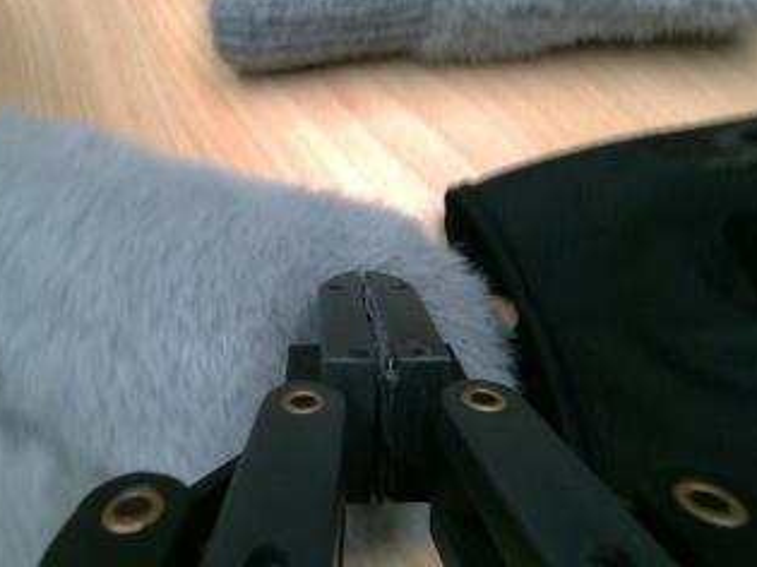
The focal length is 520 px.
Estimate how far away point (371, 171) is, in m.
0.147
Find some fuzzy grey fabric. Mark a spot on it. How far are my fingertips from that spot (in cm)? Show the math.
Where the fingertips would meet: pixel (360, 308), depth ≈ 11.2 cm
Fuzzy grey fabric: pixel (282, 30), depth ≈ 14.6 cm
Ahead = object depth - fingertip depth = 14.6 - 11.2 = 3.4 cm
Right of the fingertips ≈ -1.9 cm
Down from the fingertips ≈ -7.6 cm
Straight-line distance = sqrt(ahead^2 + right^2 + down^2) = sqrt(3.4^2 + (-1.9)^2 + (-7.6)^2) = 8.5 cm
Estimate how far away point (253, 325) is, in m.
0.100
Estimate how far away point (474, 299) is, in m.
0.100
